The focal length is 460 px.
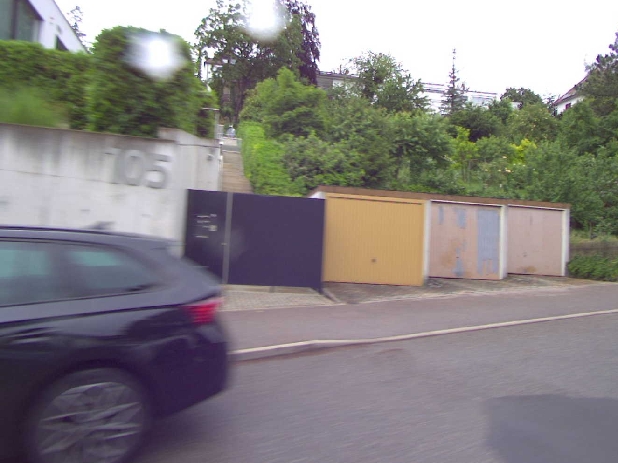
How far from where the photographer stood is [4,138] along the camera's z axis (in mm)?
5977

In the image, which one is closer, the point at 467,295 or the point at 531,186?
the point at 467,295

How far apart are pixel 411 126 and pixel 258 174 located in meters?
10.7

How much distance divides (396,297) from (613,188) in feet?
74.4

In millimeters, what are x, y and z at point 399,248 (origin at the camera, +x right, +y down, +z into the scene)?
(2319, 405, 11986)

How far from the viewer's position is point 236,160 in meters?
28.8

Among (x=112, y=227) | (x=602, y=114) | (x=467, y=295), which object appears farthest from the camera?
(x=602, y=114)

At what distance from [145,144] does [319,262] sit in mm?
4960

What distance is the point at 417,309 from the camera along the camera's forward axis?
8207 mm

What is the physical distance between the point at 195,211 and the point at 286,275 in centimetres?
246

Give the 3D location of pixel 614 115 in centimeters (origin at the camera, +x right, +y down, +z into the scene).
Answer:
(2252, -822, 3440)

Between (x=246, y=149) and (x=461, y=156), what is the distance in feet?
60.4

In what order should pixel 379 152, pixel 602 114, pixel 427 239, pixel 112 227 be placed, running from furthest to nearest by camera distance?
pixel 602 114, pixel 379 152, pixel 427 239, pixel 112 227

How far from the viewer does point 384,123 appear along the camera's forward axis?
2368 cm

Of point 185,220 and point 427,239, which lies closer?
point 185,220

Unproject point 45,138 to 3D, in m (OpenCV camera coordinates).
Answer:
(-3.66, -1.24, 6.22)

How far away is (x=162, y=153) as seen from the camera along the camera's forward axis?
23.4 feet

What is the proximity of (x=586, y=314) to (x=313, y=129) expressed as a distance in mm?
16377

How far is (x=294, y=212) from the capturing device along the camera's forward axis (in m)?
10.6

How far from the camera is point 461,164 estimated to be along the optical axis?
115ft

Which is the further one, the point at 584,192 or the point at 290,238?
the point at 584,192

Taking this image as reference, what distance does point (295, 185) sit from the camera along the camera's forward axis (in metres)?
16.9

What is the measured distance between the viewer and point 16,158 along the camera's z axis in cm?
605
